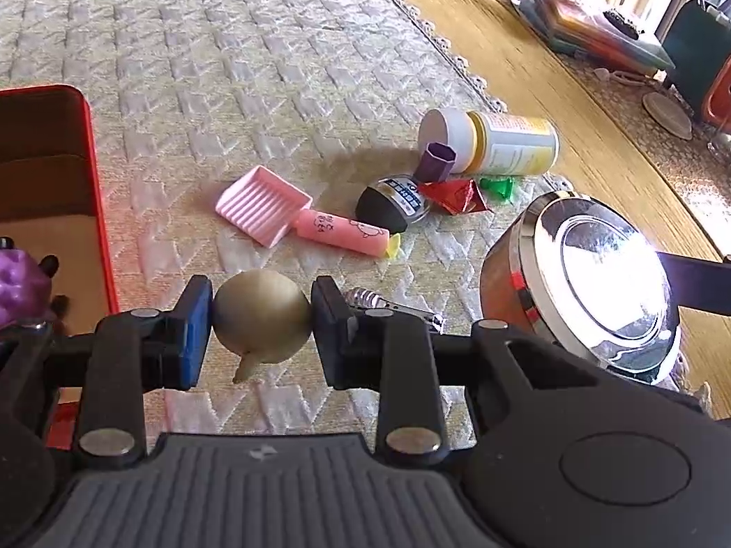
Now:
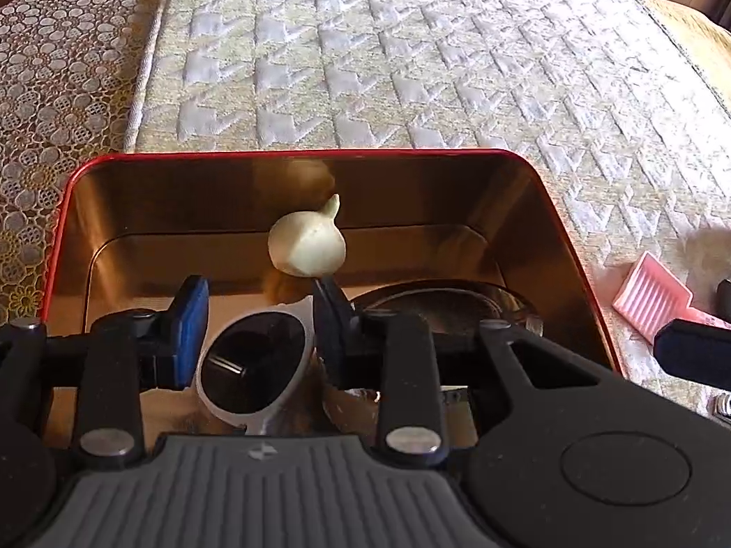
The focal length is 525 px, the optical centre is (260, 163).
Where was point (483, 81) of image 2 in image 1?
[145, 55]
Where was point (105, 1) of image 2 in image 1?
out of view
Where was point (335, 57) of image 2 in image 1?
[24, 52]
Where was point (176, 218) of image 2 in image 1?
out of view
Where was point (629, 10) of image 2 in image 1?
out of view
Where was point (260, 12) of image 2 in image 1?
out of view
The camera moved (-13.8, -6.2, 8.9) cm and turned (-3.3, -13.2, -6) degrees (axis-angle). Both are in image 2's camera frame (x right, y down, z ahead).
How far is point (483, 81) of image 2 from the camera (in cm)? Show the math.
In image 1: (145, 55)
Lens distortion: too large to triangulate
Depth ≈ 33.1 cm
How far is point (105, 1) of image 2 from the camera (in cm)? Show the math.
In image 1: out of view, so can't triangulate
Depth ≈ 37.9 cm
